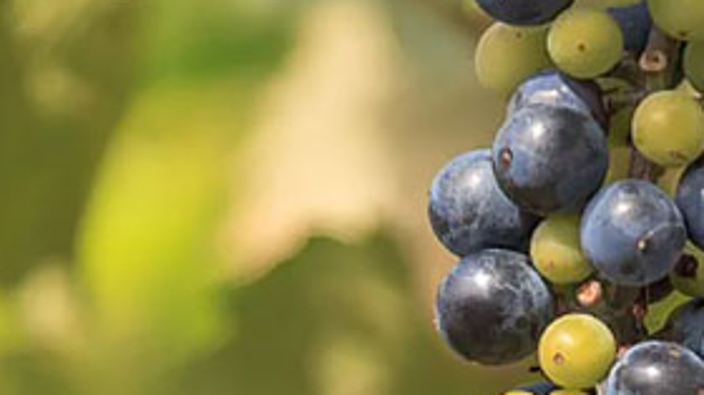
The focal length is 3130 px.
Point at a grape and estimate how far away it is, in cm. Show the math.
Location: (494, 308)
Edges: (468, 358), (516, 252)
Size in pixels = √((516 - 468)² + (358 - 252)²) = 116 px
Real size ≈ 1.5 cm
Distance = focal length × real size / size in pixels = 3130 × 1.5 / 116 = 40.5 cm
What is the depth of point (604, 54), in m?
0.423
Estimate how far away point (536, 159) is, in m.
0.411
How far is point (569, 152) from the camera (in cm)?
41.2
